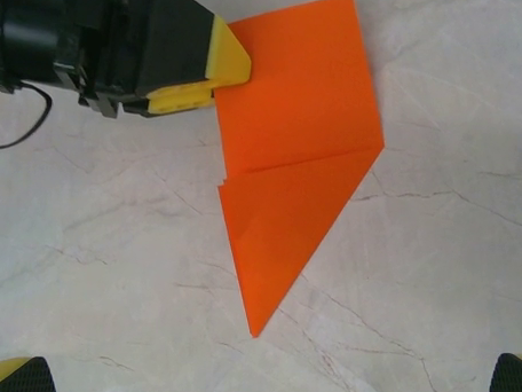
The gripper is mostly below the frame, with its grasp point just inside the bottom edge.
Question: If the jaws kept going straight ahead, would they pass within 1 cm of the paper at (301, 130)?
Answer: no

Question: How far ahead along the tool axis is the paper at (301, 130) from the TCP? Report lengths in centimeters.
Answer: The along-axis distance from the fingertips to the paper at (301, 130) works out to 19.7 cm.

